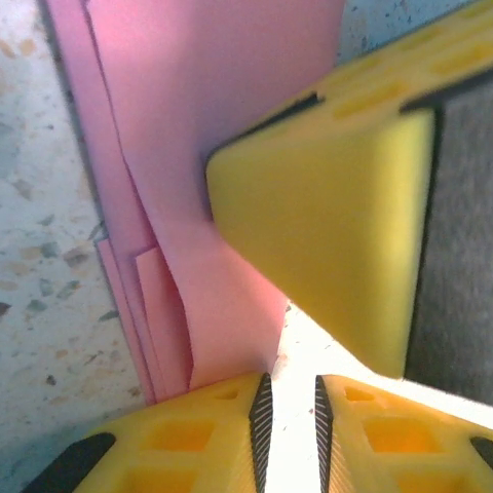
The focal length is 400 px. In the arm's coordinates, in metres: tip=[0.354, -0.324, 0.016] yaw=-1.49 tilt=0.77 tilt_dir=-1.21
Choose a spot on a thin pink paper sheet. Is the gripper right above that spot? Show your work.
Thin pink paper sheet: pixel (175, 76)
Where the gripper would land: (273, 380)
Offset right in the picture: about -0.021 m
Offset up in the picture: about 0.068 m
Picture right, in the arm's axes = (cos(yaw), sin(yaw)) = (cos(-1.49), sin(-1.49)) = (0.081, -0.997)
Picture up, in the arm's axes = (-sin(yaw), cos(yaw)) = (0.997, 0.081)
Move = offset right * picture right + offset up * picture up = -0.021 * (0.081, -0.997) + 0.068 * (0.997, 0.081) = (0.066, 0.026) m
Target = tip + move = (0.354, -0.324) + (0.066, 0.026) = (0.420, -0.298) m
Distance to move = sqrt(0.066^2 + 0.026^2) = 0.071 m
Lined up (within 0.02 m)? 0.071 >= 0.02, so no
